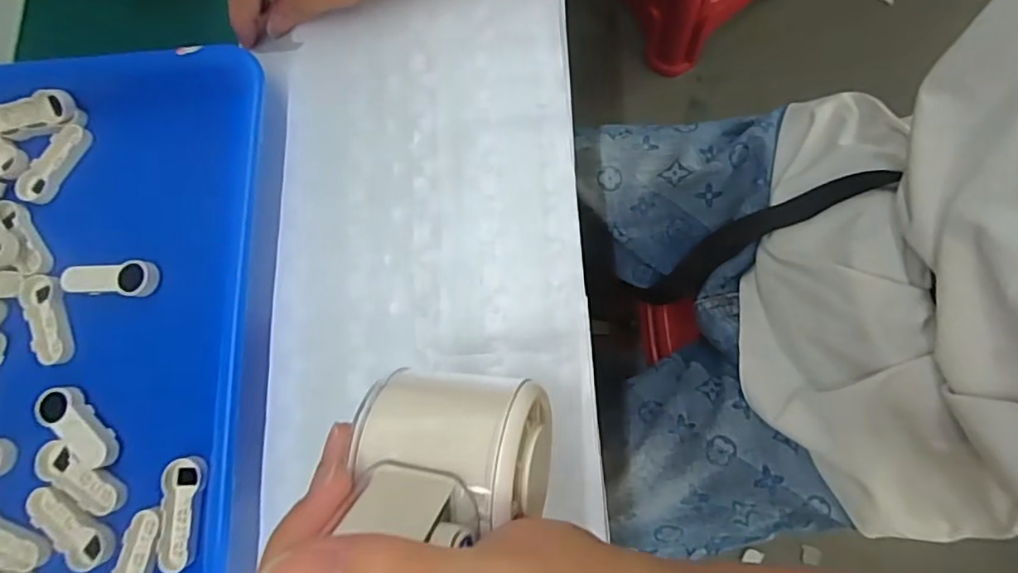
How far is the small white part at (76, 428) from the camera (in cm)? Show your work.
Opposite edges: (45, 391), (115, 462)
Physical size ≈ 5.2 cm
Size in the image = √((115 − 45)² + (462 − 391)²) = 100 px
Focal length ≈ 580 px
Depth = focal length × physical size ÷ size in the image = 580 × 5.2 ÷ 100 = 30.2 cm
